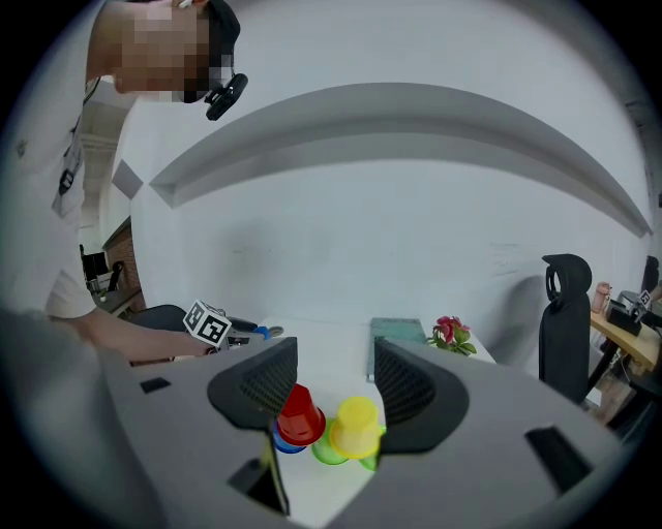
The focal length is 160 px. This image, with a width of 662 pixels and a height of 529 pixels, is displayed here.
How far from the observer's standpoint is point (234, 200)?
56.5cm

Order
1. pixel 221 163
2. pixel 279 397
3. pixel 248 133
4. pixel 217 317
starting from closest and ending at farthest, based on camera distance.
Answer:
pixel 279 397 < pixel 217 317 < pixel 248 133 < pixel 221 163

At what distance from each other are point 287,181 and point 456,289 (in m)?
0.707

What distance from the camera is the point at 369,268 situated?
0.510 m

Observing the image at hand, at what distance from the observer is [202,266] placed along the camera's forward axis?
2.255 ft

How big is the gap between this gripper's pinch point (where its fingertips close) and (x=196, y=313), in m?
0.336

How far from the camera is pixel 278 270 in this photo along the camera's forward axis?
584 mm

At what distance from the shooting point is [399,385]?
0.237 feet

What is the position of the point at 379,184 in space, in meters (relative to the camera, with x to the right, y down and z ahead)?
(0.137, -0.244, 0.448)

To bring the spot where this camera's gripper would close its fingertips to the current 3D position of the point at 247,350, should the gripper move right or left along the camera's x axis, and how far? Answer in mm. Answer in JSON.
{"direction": "left", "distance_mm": 37}

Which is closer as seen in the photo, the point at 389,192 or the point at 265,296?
the point at 389,192

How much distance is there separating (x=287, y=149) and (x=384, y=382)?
660 mm

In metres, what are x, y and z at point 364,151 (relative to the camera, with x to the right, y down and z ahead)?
(0.095, -0.356, 0.433)

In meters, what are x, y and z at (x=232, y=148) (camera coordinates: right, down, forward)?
(-0.422, -0.471, 0.488)

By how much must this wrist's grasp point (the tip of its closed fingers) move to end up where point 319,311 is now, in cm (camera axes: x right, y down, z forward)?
(-5.4, 13.5, 47.8)

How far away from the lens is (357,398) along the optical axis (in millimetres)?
154

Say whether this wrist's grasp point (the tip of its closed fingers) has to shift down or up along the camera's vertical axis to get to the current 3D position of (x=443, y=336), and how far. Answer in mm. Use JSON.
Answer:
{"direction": "down", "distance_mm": 116}

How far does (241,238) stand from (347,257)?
44.5 centimetres

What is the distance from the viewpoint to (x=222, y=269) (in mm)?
653

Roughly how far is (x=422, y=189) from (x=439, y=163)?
0.109 meters

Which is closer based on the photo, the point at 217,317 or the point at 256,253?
the point at 217,317

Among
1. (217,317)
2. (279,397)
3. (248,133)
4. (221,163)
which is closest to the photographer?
(279,397)

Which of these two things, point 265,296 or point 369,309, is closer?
point 369,309

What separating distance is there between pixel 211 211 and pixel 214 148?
28.4cm

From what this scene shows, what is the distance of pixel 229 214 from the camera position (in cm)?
58.4

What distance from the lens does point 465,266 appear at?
43.8cm

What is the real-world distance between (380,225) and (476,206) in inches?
13.31
